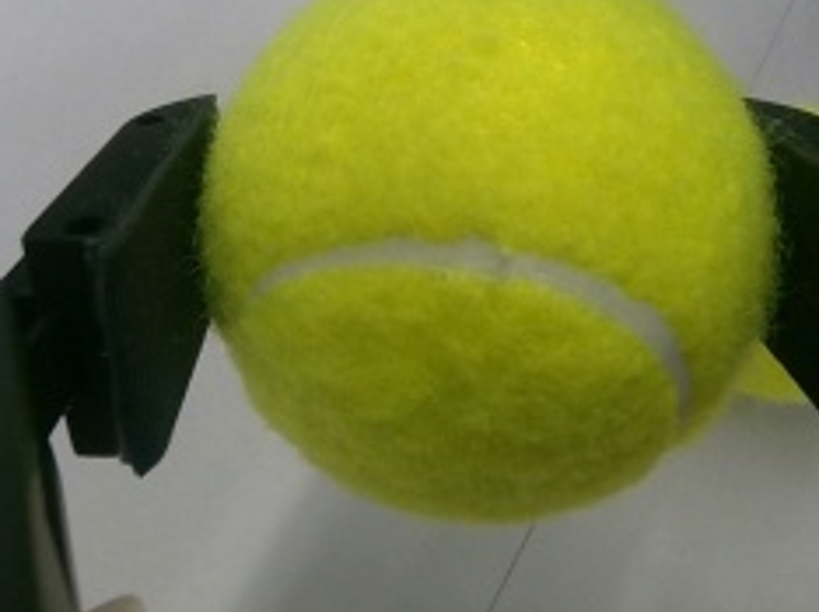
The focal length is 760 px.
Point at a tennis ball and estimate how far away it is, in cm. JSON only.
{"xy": [488, 197], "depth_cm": 7.1}
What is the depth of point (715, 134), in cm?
8.2
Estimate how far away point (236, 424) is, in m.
0.173
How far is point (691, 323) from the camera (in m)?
0.078
